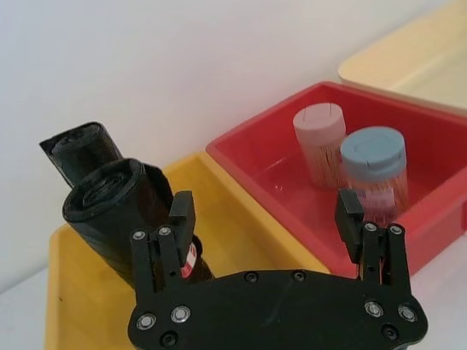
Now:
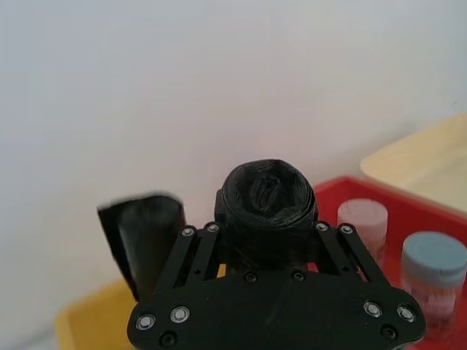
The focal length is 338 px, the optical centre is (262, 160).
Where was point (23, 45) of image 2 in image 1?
out of view
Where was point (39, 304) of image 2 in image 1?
hidden
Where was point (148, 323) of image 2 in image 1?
on the gripper
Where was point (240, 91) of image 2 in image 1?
[192, 22]
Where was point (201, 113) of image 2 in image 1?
[157, 53]
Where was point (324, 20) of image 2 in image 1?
out of view
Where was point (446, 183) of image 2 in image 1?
[455, 72]
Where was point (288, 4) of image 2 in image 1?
out of view
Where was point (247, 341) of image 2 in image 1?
on the gripper
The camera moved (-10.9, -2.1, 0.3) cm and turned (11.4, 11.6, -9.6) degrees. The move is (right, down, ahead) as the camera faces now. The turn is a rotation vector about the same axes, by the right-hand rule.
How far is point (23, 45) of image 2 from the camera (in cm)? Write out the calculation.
Match in image 1: out of view, so can't triangulate
Estimated depth ≈ 25.1 cm
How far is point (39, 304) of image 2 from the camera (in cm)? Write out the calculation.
Match in image 1: hidden, so can't triangulate
Estimated depth ≈ 31.6 cm
